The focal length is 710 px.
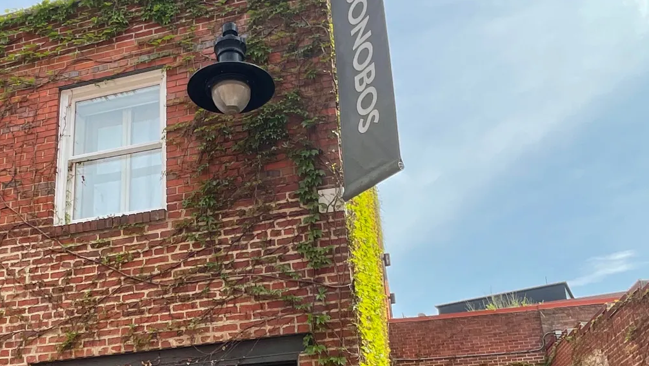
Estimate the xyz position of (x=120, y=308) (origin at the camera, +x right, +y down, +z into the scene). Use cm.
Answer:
(-173, 107, 589)

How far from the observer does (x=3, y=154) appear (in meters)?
6.72

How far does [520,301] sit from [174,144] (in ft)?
60.2

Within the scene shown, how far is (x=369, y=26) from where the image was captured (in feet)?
18.6

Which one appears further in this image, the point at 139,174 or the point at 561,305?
the point at 561,305

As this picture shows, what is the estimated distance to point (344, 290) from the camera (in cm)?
558

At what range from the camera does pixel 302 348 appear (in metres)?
5.51

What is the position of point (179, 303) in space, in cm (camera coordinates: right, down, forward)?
(-121, 100, 582)

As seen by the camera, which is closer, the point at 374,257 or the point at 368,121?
the point at 368,121

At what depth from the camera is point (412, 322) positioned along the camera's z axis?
1529 centimetres

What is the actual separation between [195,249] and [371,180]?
1723 millimetres

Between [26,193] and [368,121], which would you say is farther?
[26,193]

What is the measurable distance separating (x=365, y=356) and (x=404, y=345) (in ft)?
32.7

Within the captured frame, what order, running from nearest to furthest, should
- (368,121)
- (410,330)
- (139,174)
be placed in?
(368,121)
(139,174)
(410,330)

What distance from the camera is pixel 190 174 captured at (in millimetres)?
6215

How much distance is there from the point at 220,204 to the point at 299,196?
69 cm

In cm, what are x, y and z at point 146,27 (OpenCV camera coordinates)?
(-175, -153, 690)

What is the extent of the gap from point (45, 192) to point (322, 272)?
9.14ft

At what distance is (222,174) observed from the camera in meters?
6.13

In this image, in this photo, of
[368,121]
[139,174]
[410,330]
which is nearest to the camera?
[368,121]

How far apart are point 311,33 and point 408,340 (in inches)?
398

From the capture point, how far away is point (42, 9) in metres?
7.22

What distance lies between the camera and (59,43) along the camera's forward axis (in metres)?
7.07
